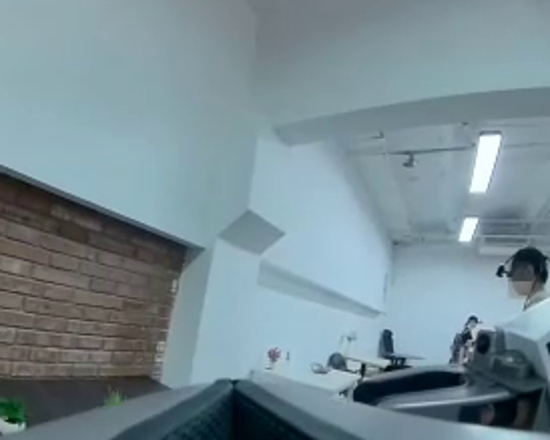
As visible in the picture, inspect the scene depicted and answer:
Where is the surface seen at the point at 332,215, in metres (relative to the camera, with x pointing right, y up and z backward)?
(0.575, 0.041, -3.060)

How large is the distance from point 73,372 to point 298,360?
2155 millimetres

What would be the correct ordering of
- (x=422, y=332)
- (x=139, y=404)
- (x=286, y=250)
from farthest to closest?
(x=422, y=332), (x=286, y=250), (x=139, y=404)

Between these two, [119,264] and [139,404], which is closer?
[139,404]

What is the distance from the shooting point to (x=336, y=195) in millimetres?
3175

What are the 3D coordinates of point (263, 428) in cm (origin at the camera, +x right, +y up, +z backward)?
(-0.2, -6.8, -8.7)

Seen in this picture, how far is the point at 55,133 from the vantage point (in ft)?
2.659

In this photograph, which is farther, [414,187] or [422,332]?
[422,332]

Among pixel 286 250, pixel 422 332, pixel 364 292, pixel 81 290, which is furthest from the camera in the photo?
pixel 422 332

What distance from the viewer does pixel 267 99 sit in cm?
173.0

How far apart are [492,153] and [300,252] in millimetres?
2132

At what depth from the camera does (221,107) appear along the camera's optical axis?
158.3 centimetres

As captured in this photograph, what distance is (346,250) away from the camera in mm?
3433

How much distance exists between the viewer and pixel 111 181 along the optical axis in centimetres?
100.2

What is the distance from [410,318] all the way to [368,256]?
2.368 meters

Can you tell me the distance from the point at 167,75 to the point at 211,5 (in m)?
0.688

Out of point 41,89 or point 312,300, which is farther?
point 312,300

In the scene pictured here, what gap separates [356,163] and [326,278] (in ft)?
5.426

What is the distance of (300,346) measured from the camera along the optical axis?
2.745 m

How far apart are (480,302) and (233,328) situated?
5534 mm

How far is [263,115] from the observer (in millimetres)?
1692

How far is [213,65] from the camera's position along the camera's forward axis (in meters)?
1.544

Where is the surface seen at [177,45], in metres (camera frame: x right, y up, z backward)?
(-0.447, 0.854, -1.305)
